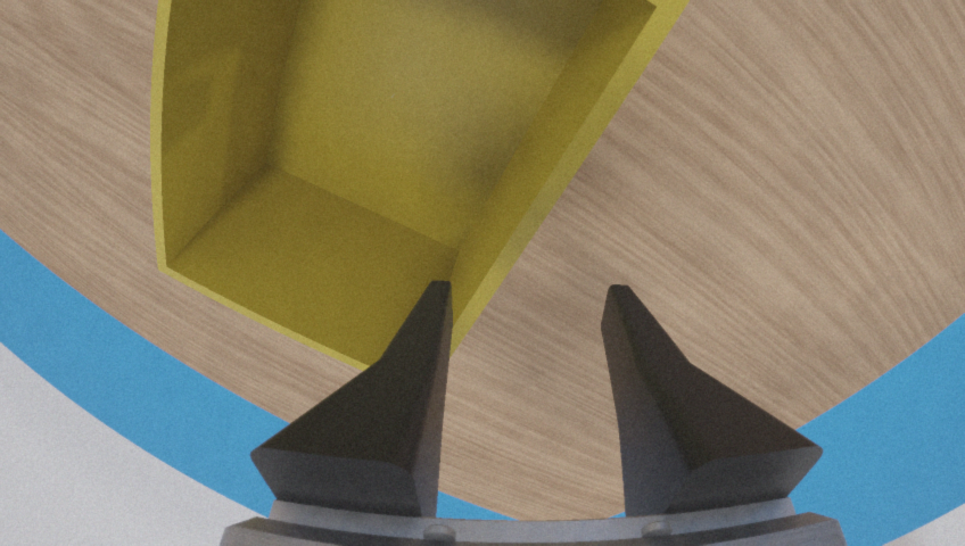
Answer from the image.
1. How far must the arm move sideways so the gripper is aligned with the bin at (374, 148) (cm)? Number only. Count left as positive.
+6.5
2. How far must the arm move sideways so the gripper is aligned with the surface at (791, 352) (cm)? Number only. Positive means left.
-17.6
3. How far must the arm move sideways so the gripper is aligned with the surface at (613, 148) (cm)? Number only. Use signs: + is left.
-4.0
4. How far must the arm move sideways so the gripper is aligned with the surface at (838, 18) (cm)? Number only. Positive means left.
-12.6
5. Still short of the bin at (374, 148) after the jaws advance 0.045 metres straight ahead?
Yes
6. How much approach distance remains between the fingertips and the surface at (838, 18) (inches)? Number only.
2.8
